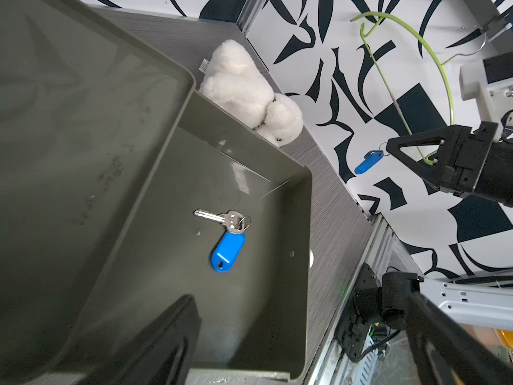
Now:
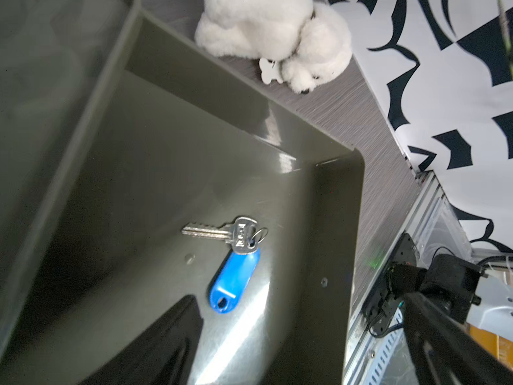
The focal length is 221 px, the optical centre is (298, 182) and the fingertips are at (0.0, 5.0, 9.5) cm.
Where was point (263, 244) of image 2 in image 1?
[247, 232]
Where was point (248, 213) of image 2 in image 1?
[237, 209]
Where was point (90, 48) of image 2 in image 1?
[166, 110]
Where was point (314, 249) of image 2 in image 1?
[283, 239]
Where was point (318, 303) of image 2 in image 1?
[289, 271]
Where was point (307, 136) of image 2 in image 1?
[275, 160]
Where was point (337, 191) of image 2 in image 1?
[295, 199]
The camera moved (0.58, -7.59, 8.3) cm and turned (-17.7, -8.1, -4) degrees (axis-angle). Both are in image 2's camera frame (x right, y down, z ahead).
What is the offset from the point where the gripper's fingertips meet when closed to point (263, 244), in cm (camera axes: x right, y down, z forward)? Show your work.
In image 1: (247, 232)
Lens distortion: small
With the camera's turn undone = (247, 232) rotated by (17.7, 8.1, 4) degrees = (279, 160)
Shift in y = 160 - 244 = -84 px
Pixels from centre = 160 - 182 = -22 px
Depth = (focal length × move down - pixels from centre × move ahead) / shift = (221 × (-7.59) - (-22) × 8.3) / (-84) = (-1677.39 - (-182.6)) / (-84) = -1494.79 / (-84) = 17.8 cm
Right of the camera ≈ -2.8 cm
Down from the camera ≈ 4.7 cm
Offset = (right, down, depth) - fingertips = (-2.8, 4.7, 17.8) - (0.0, 5.0, 9.5) = (-2.8, -0.3, 8.3) cm
Would closing now pinch that exact spot? no
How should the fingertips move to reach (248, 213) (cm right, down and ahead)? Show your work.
In image 1: (237, 209)
Lens distortion: small
With the camera's turn undone = (237, 209) rotated by (17.7, 8.1, 4) degrees = (270, 137)
Shift in y = 137 - 213 = -76 px
Pixels from centre = 137 - 182 = -45 px
Depth = (focal length × move down - pixels from centre × move ahead) / shift = (221 × (-7.59) - (-45) × 8.3) / (-76) = (-1677.39 - (-373.5)) / (-76) = -1303.89 / (-76) = 17.2 cm
Right of the camera ≈ -3.9 cm
Down from the camera ≈ 2.2 cm
Offset = (right, down, depth) - fingertips = (-3.9, 2.2, 17.2) - (0.0, 5.0, 9.5) = (-3.9, -2.8, 7.7) cm
Would closing now pinch that exact spot? no
